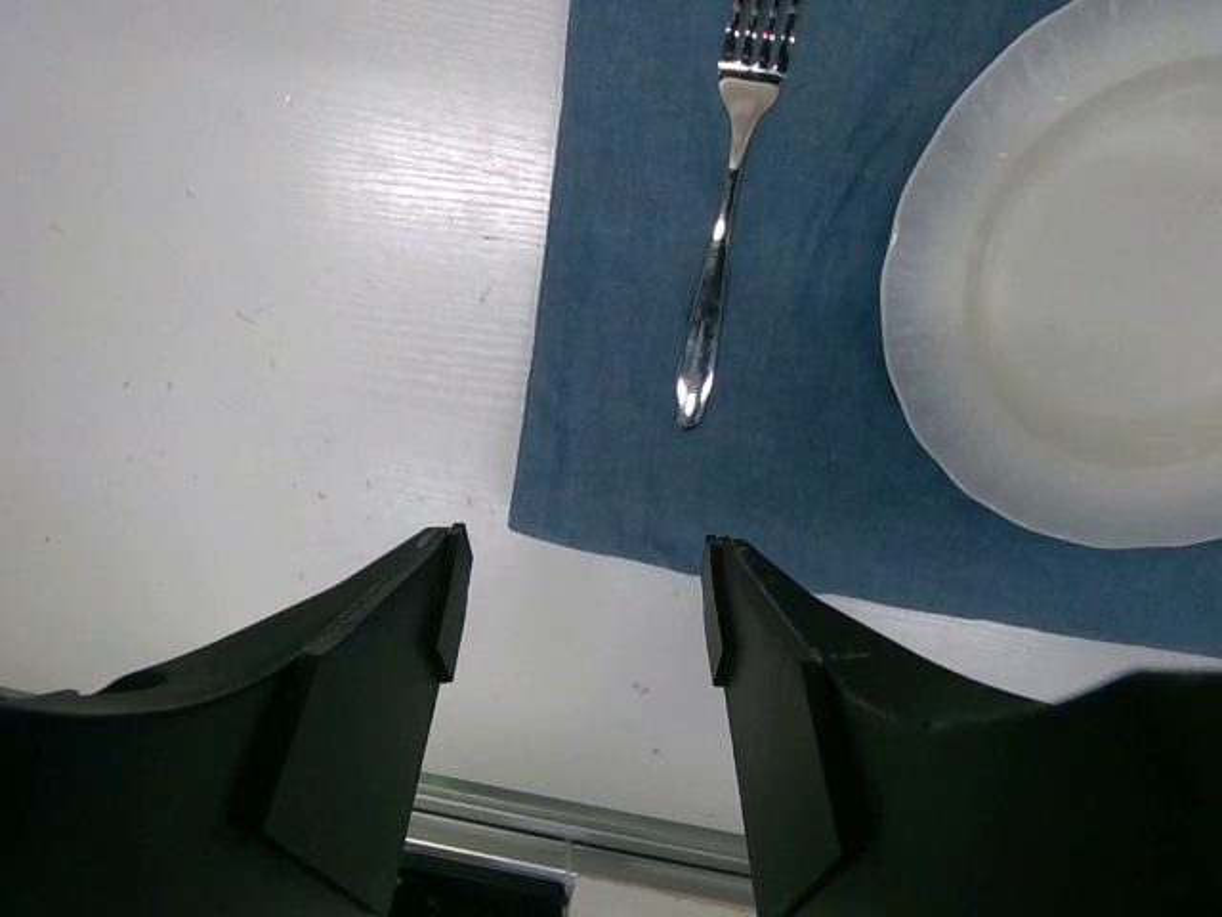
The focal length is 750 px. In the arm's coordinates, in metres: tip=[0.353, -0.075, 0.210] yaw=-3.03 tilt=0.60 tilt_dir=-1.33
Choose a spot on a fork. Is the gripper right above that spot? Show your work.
Fork: at (753, 67)
Going straight down, the gripper lands at: (637, 379)
Gap right in the image ~ 0.043 m
Gap up in the image ~ 0.125 m
Image right, in the arm's axes = (cos(yaw), sin(yaw)) = (cos(-3.03), sin(-3.03)) = (-0.994, -0.111)
Image up, in the arm's axes = (-sin(yaw), cos(yaw)) = (0.111, -0.994)
Move = gap right * image right + gap up * image up = 0.043 * (-0.994, -0.111) + 0.125 * (0.111, -0.994) = (-0.029, -0.129) m
Target = tip + move = (0.353, -0.075) + (-0.029, -0.129) = (0.324, -0.204) m
Distance to move = sqrt((-0.029)**2 + (-0.129)**2) = 0.132 m
Lined up (within 0.02 m)? 0.132 >= 0.02, so no
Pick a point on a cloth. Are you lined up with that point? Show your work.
Cloth: at (804, 463)
Going straight down, the gripper lands at: (637, 379)
Gap right in the image ~ 0.075 m
Gap up in the image ~ -0.035 m
Image right, in the arm's axes = (cos(yaw), sin(yaw)) = (cos(-3.03), sin(-3.03)) = (-0.994, -0.111)
Image up, in the arm's axes = (-sin(yaw), cos(yaw)) = (0.111, -0.994)
Move = gap right * image right + gap up * image up = 0.075 * (-0.994, -0.111) + (-0.035) * (0.111, -0.994) = (-0.078, 0.026) m
Target = tip + move = (0.353, -0.075) + (-0.078, 0.026) = (0.275, -0.049) m
Distance to move = sqrt((-0.078)**2 + 0.026**2) = 0.082 m
Lined up (within 0.02 m)? 0.082 >= 0.02, so no
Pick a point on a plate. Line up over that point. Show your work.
Plate: at (1054, 268)
Going straight down, the gripper lands at: (637, 379)
Gap right in the image ~ 0.166 m
Gap up in the image ~ 0.051 m
Image right, in the arm's axes = (cos(yaw), sin(yaw)) = (cos(-3.03), sin(-3.03)) = (-0.994, -0.111)
Image up, in the arm's axes = (-sin(yaw), cos(yaw)) = (0.111, -0.994)
Move = gap right * image right + gap up * image up = 0.166 * (-0.994, -0.111) + 0.051 * (0.111, -0.994) = (-0.159, -0.069) m
Target = tip + move = (0.353, -0.075) + (-0.159, -0.069) = (0.194, -0.144) m
Distance to move = sqrt((-0.159)**2 + (-0.069)**2) = 0.173 m
Lined up before the move (within 0.02 m)? 0.173 >= 0.02, so no
